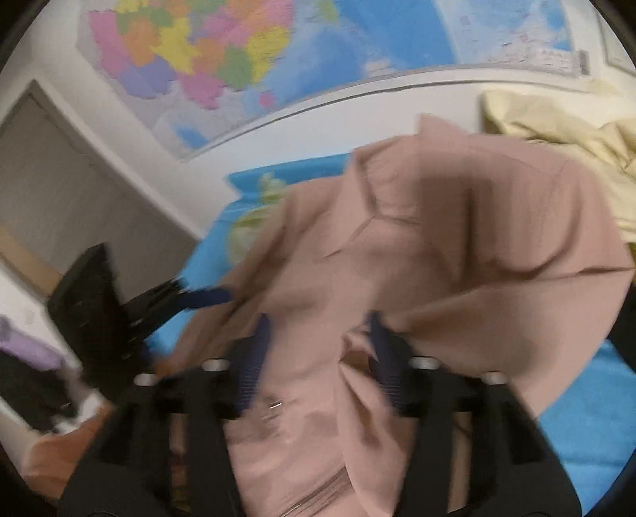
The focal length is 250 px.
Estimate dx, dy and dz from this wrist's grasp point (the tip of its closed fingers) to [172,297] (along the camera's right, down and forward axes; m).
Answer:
(-0.143, 0.000, 0.075)

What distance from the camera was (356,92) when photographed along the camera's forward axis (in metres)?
0.216

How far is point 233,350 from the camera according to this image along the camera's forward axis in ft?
0.268

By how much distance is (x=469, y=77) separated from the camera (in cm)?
13.6

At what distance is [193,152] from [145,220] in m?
0.865

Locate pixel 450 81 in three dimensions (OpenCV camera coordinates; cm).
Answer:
(11.6, -15.7, 15.1)

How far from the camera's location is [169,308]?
0.652 ft

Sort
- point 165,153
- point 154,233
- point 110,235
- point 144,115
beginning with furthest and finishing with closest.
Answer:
point 154,233, point 110,235, point 165,153, point 144,115

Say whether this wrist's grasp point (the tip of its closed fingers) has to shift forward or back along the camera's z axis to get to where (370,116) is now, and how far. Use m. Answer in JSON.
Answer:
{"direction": "forward", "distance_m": 0.109}

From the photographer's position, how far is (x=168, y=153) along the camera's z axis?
594mm

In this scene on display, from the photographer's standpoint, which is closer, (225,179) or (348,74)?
(348,74)

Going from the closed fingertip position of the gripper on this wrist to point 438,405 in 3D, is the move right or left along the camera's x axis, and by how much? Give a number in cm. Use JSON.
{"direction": "right", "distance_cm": 3.1}

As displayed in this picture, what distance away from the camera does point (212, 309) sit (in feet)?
0.727

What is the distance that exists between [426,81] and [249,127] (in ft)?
0.958

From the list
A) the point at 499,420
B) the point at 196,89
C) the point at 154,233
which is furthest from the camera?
the point at 154,233

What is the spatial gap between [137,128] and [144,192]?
644 millimetres

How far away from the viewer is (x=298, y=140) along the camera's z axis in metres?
0.334

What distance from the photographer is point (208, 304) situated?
0.712 feet

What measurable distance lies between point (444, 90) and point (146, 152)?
3.040 ft

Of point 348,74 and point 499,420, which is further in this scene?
point 348,74

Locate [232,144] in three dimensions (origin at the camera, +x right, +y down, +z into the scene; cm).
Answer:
(-17.1, -22.4, 42.2)

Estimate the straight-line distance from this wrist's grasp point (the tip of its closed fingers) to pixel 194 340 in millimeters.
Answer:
122

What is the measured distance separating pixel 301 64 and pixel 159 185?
1042 mm

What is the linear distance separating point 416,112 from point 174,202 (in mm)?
1234

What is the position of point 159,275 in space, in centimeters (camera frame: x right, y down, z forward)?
(-93.7, 9.7, 120.8)

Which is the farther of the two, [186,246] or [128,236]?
[186,246]

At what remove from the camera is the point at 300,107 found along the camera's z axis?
0.273 m
